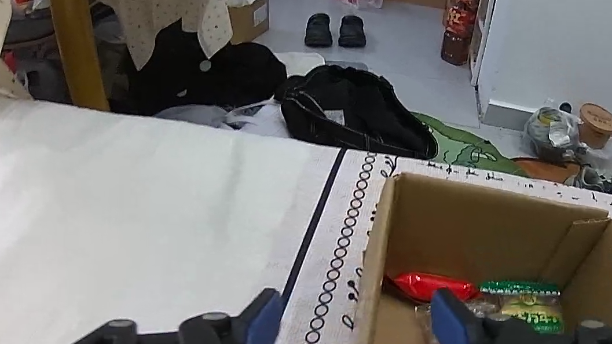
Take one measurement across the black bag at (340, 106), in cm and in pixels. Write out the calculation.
Physical span ≈ 36.7 cm
Opposite edges: (276, 97), (416, 118)
Span in the image = √((416 − 276)² + (118 − 97)²) = 142 px
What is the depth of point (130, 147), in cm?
41.8
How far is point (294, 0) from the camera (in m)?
2.216
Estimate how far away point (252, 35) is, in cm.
172.6
